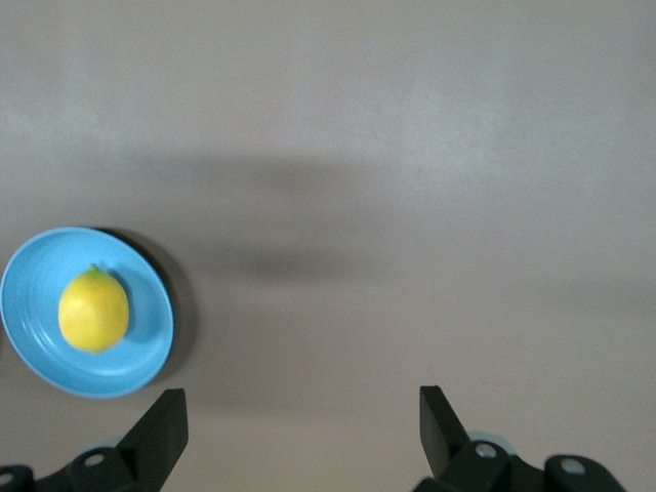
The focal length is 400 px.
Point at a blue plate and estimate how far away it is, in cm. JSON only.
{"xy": [55, 255], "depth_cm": 43.8}
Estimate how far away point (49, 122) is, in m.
0.418
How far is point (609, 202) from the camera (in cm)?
39.0
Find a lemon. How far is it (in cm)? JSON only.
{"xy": [94, 312], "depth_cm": 39.3}
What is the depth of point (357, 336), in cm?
44.2
